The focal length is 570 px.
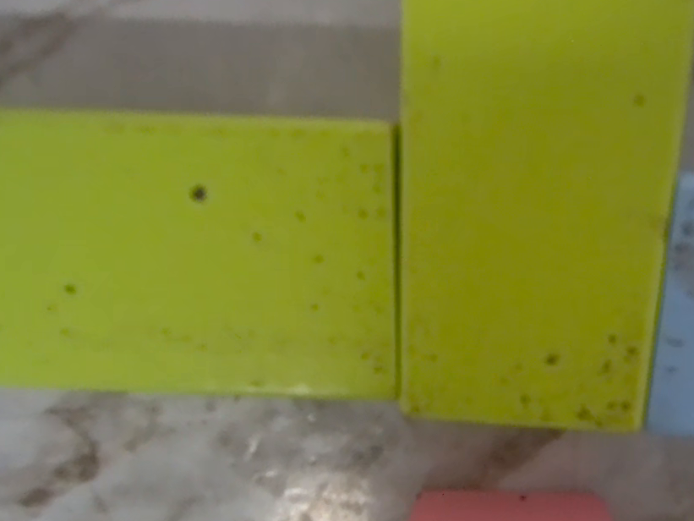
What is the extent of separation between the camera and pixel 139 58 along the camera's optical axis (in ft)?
0.277

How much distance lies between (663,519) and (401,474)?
0.041m

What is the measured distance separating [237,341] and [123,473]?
0.132 feet

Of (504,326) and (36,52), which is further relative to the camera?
(36,52)

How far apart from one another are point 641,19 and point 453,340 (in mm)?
36

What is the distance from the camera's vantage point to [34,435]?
0.329 ft

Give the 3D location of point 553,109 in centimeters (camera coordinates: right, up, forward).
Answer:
(2.1, 1.4, 5.7)

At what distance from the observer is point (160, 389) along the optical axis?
0.248ft

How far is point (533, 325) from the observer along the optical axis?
61 millimetres

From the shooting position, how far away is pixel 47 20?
0.087 metres

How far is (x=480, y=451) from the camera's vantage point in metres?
0.081

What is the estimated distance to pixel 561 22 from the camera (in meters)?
0.055

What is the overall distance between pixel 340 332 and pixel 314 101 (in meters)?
0.029

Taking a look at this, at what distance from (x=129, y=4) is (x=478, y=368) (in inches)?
2.33

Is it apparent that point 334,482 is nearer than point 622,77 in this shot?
No

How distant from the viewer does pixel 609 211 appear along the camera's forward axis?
0.057 meters

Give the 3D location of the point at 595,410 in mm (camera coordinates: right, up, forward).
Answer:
(29, -16, 60)

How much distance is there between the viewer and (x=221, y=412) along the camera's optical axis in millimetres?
91

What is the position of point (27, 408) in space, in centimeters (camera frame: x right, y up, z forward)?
(-4.5, -2.2, 9.9)

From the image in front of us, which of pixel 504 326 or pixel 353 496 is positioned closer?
pixel 504 326
